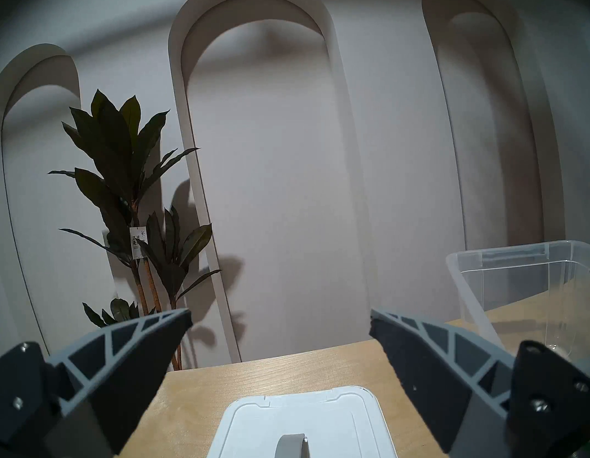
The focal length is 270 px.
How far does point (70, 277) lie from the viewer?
1.39 m

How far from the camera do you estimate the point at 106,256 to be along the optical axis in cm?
138.9

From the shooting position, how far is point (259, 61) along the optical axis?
1.40m

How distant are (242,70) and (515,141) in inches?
68.65

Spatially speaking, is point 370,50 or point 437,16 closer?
point 370,50

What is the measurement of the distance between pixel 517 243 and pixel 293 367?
1888 mm

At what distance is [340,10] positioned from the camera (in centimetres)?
122.6

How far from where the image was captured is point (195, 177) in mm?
1310

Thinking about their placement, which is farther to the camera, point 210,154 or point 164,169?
point 210,154

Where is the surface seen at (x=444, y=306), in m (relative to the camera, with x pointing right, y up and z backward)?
(0.821, -0.420, -1.399)

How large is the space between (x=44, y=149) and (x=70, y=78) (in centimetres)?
45.1

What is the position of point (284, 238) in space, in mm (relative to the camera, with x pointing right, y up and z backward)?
(-53, -49, -1480)

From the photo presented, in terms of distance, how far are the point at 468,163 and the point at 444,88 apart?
1.552ft

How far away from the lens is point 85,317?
1410 millimetres

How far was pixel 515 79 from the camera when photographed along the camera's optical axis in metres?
1.53

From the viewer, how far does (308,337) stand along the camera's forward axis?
1.53m

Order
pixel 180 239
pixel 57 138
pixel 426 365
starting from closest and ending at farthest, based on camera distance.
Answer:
1. pixel 426 365
2. pixel 180 239
3. pixel 57 138
